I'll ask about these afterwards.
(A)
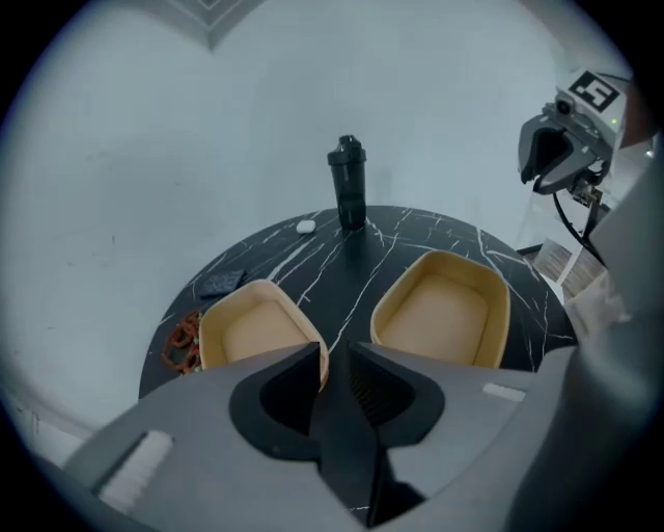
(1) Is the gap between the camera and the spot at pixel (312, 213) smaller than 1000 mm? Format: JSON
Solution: {"estimate": true}
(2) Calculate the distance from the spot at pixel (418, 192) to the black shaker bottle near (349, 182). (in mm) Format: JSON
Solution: {"estimate_mm": 537}
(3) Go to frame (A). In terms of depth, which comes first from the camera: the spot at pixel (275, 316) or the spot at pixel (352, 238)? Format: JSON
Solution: {"estimate": "spot at pixel (275, 316)"}
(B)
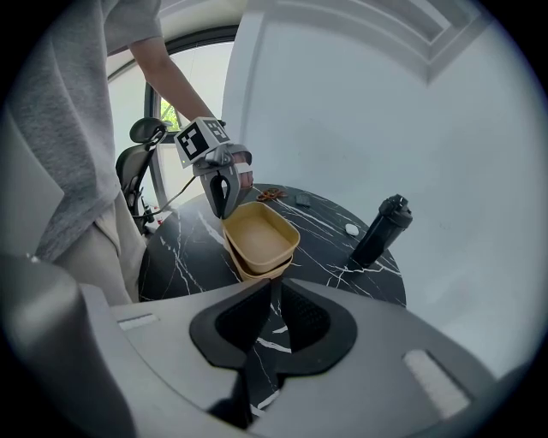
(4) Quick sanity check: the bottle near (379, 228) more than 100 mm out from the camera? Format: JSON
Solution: {"estimate": true}
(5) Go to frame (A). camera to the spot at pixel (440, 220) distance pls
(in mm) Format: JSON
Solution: {"estimate_mm": 368}
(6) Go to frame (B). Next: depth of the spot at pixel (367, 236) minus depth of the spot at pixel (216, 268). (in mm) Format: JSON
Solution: {"estimate_mm": 53}
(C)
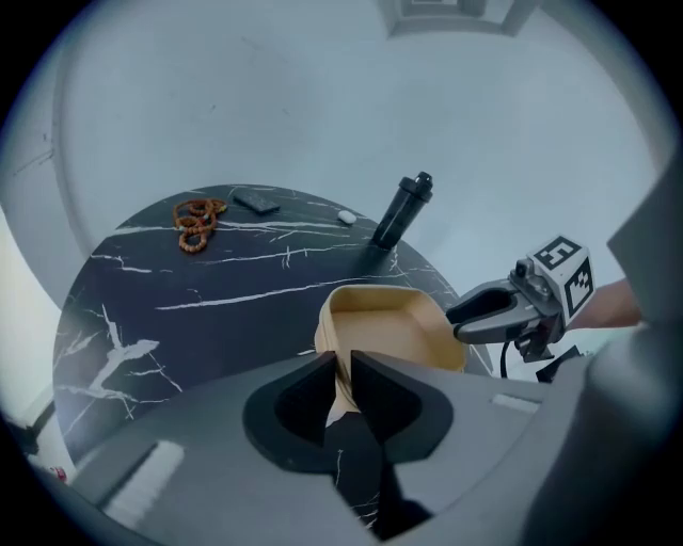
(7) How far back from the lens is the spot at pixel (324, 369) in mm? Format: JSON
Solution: {"estimate_mm": 86}
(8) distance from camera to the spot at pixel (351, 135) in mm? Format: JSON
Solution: {"estimate_mm": 604}
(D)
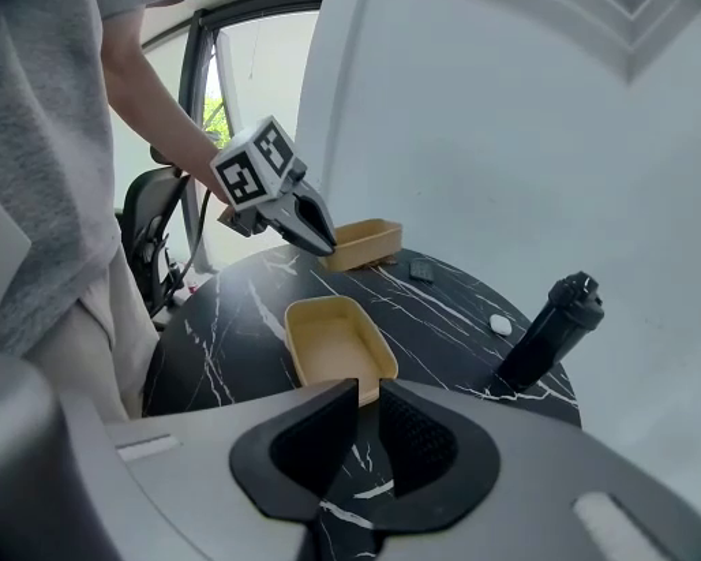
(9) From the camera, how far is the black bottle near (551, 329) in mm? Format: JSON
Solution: {"estimate_mm": 214}
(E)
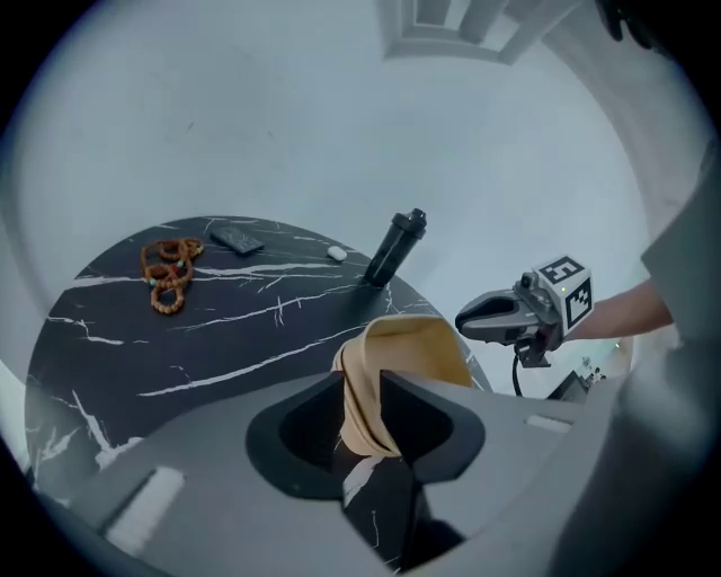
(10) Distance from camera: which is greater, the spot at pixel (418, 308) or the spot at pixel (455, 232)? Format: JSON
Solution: {"estimate": "spot at pixel (455, 232)"}
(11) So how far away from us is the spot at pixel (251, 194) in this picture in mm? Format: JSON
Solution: {"estimate_mm": 412}
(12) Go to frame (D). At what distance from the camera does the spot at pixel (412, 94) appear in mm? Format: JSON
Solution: {"estimate_mm": 448}
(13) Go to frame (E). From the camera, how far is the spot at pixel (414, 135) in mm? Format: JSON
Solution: {"estimate_mm": 542}
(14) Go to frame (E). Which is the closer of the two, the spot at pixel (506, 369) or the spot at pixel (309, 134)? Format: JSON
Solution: {"estimate": "spot at pixel (309, 134)"}
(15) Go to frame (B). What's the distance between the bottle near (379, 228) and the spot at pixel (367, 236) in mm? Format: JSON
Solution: {"estimate_mm": 46}
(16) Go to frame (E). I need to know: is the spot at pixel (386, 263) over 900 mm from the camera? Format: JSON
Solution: {"estimate": false}
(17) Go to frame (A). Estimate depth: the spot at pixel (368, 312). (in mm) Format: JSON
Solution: {"estimate_mm": 201}
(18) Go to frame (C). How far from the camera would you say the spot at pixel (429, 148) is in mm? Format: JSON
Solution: {"estimate_mm": 521}
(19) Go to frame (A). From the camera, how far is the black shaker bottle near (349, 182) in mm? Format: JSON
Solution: {"estimate_mm": 328}
